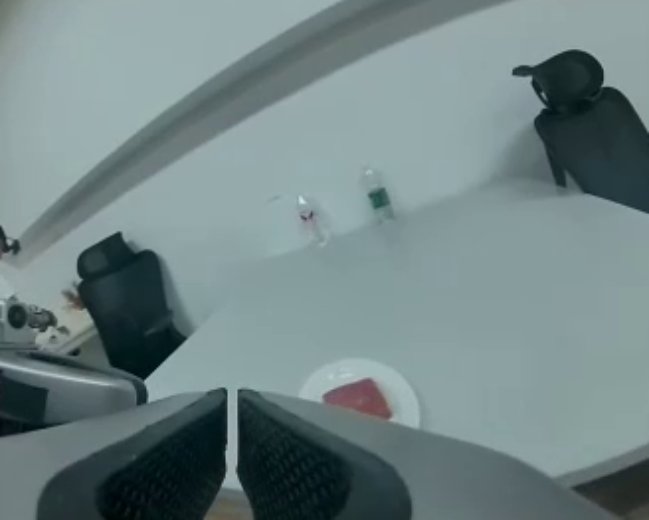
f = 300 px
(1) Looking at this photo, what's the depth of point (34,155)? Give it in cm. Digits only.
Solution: 109.1
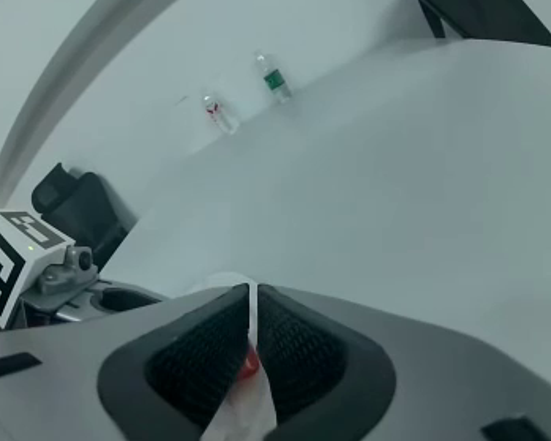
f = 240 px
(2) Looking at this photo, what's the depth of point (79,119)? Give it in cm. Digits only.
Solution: 88.8
